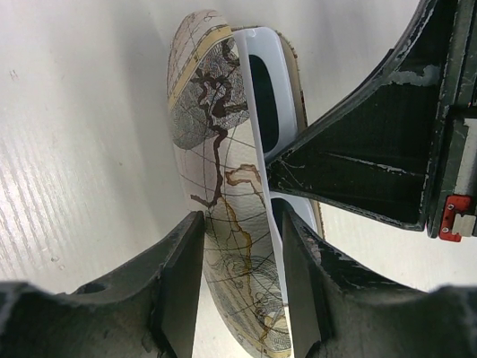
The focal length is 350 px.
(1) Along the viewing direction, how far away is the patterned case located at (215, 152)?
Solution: approx. 13.0 centimeters
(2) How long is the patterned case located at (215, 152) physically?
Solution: approx. 14.4 centimeters
